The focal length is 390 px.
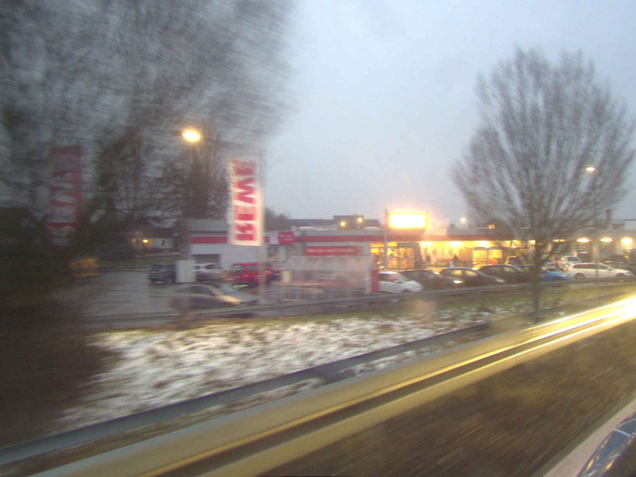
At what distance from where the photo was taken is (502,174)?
37.9ft

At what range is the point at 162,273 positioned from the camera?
3166cm

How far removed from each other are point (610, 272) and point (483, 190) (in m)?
24.8

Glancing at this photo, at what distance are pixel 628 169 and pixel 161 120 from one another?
479 inches

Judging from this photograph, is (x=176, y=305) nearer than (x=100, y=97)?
No

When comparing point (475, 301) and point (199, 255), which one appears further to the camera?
point (199, 255)

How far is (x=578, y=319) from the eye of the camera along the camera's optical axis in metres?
16.7

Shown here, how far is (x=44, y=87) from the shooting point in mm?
2269

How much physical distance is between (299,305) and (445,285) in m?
10.2

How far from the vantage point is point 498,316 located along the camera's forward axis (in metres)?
17.6

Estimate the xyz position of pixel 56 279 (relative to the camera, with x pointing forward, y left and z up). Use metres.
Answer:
(4.06, 2.73, -0.41)

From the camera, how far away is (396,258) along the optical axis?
55882 millimetres

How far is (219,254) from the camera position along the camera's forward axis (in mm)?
45169

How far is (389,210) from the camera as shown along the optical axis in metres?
47.4

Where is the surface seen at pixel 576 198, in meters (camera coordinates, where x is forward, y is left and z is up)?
(10.72, -6.91, 1.03)

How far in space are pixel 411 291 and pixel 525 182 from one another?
1119 cm

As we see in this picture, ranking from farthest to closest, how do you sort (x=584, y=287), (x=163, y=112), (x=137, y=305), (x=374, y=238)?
(x=374, y=238), (x=584, y=287), (x=137, y=305), (x=163, y=112)

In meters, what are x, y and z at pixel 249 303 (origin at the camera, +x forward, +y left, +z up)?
(17.78, 3.11, -2.83)

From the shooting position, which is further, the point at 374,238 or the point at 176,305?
the point at 374,238

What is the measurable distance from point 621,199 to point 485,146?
11.4 feet

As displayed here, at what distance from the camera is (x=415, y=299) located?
21992 mm

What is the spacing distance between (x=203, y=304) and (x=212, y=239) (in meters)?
25.9

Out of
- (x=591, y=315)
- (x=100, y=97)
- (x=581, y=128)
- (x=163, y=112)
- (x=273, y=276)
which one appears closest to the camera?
(x=100, y=97)
